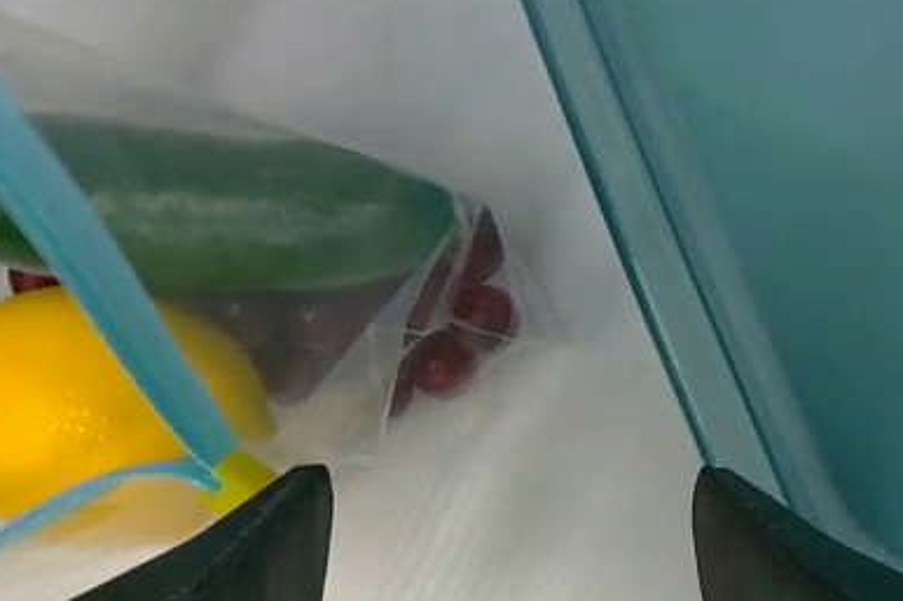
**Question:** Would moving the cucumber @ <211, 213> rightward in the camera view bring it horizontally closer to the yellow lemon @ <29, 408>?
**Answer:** No.

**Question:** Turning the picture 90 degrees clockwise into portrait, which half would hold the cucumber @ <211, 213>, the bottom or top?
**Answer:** Top.

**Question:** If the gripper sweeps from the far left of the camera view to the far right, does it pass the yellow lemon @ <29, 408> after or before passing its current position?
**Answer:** Before.

